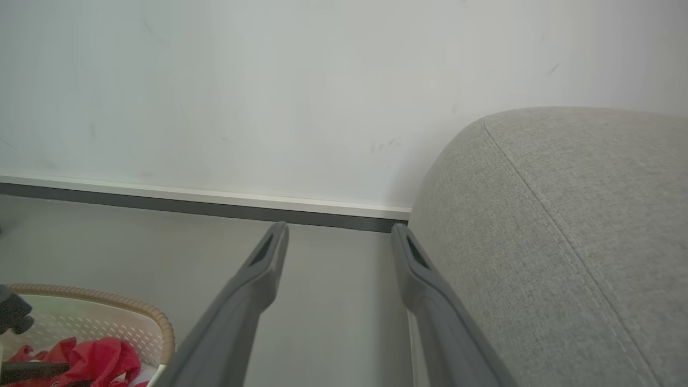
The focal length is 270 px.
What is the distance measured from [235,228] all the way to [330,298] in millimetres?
262

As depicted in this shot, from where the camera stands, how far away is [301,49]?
369mm

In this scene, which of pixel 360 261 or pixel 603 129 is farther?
pixel 360 261

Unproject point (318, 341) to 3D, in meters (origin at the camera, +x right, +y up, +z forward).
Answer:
(-0.037, -0.199, 0.407)

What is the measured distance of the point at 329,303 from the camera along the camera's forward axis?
1.492 ft

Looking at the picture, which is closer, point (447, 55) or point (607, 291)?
point (607, 291)

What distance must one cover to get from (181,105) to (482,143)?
46.5 cm

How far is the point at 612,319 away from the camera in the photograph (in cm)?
10.8

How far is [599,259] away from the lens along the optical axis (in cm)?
12.6

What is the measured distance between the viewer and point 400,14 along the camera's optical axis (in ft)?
1.086

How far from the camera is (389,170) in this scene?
0.488 meters

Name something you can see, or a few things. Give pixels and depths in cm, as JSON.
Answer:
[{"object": "seat", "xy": [564, 242], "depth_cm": 14.1}, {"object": "basket", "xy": [156, 317], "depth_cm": 26.7}, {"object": "dark skirting strip", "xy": [214, 206], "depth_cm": 58.6}]

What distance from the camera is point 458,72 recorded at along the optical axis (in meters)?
0.369

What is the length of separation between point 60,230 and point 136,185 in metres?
0.182

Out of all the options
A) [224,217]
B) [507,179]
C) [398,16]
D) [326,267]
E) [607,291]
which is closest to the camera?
[607,291]

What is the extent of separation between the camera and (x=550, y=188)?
0.553 feet

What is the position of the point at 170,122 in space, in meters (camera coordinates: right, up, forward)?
(-0.306, 0.163, 0.461)

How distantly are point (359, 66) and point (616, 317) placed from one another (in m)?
0.385
